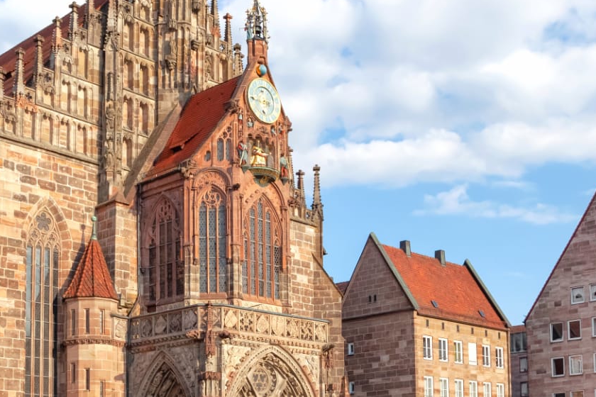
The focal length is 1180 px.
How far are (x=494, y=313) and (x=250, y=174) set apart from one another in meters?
26.2

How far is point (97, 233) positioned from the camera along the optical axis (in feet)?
133

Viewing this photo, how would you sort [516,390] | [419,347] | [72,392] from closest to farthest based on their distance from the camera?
[72,392]
[419,347]
[516,390]

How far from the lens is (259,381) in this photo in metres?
39.9

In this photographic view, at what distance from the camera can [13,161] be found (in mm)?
38071

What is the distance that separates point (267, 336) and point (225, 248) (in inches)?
129

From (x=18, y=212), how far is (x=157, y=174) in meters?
5.13

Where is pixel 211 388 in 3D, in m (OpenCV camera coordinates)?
(-2.72, 5.94, 37.12)

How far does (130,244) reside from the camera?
133 feet

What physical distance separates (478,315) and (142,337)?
85.0 ft

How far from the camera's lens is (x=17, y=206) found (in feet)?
125

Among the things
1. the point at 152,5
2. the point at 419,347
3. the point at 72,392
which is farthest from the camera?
the point at 419,347

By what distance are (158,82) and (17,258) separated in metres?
9.69

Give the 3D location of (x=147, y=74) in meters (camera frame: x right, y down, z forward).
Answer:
(-5.63, -4.65, 43.78)

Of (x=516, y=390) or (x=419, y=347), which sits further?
(x=516, y=390)

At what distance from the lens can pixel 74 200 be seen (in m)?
40.0

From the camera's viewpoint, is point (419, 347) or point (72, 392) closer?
point (72, 392)

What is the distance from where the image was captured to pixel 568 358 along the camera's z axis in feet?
205

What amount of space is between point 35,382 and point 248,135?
1127cm

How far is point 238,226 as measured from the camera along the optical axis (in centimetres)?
4036

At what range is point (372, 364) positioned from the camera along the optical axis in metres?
56.7

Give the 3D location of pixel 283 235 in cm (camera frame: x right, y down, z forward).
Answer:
(-54, 131, 4260)

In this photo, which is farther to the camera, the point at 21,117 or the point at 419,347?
the point at 419,347
